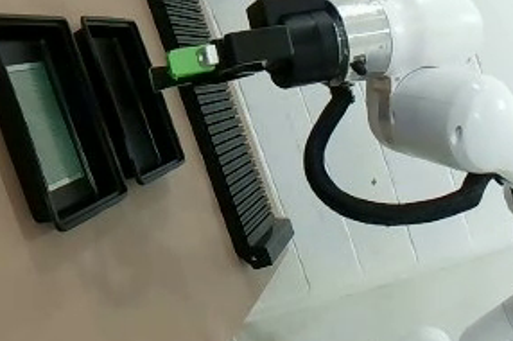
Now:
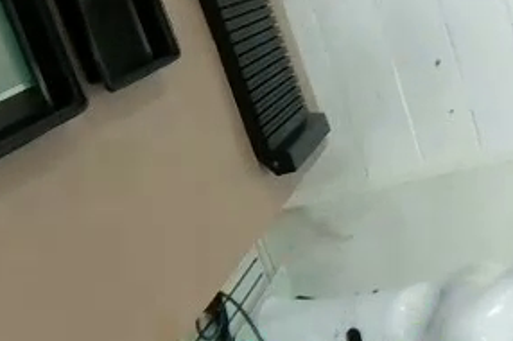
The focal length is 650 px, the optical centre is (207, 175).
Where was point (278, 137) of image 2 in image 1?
[255, 236]
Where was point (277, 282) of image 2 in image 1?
out of view
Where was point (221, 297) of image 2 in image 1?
out of view
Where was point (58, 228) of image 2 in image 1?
[105, 293]
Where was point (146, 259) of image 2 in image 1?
[166, 328]
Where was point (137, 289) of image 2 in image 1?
out of view
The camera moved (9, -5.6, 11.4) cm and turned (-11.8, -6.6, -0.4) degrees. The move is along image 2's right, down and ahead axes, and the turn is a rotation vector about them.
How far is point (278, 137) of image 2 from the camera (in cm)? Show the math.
In image 1: (255, 236)
Lens distortion: small
Corrected for the turn = (255, 236) rotated by (11.8, 6.6, 0.4) degrees = (332, 102)
Disparity in x = 332 - 278 = 54 px
Pixels from centre = 332 - 207 = 125 px
Depth = (focal length · move right - pixels from centre · move ahead) / disparity = (650 · 9 - 125 · 11.4) / 54 = (5850 - 1425) / 54 = 4425 / 54 = 81.9 cm
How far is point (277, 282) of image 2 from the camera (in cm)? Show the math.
In image 1: out of view, so can't triangulate
Depth ≈ 109.8 cm
